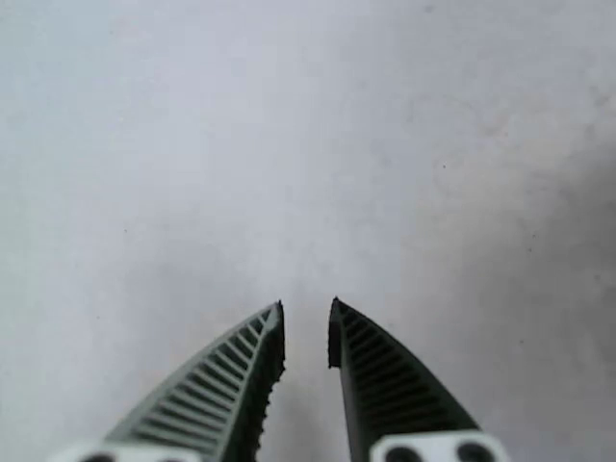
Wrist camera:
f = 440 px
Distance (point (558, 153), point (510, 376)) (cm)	8
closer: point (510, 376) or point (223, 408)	point (223, 408)
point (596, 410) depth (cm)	14
